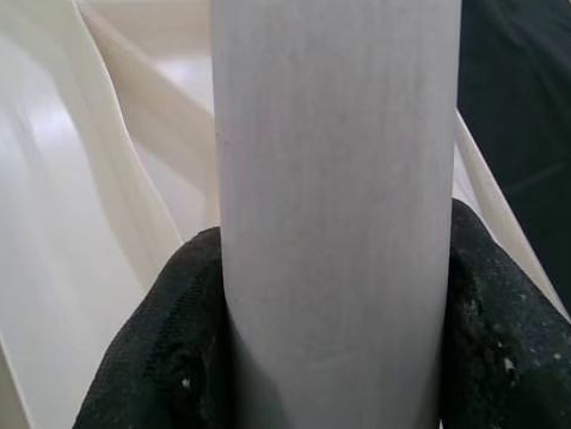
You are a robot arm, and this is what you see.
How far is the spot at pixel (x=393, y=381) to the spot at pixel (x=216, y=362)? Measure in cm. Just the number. 2.4
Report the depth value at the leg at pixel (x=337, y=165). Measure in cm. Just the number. 5.9
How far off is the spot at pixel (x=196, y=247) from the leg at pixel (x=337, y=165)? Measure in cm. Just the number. 2.9
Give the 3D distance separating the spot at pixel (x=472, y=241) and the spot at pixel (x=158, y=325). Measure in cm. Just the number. 4.5
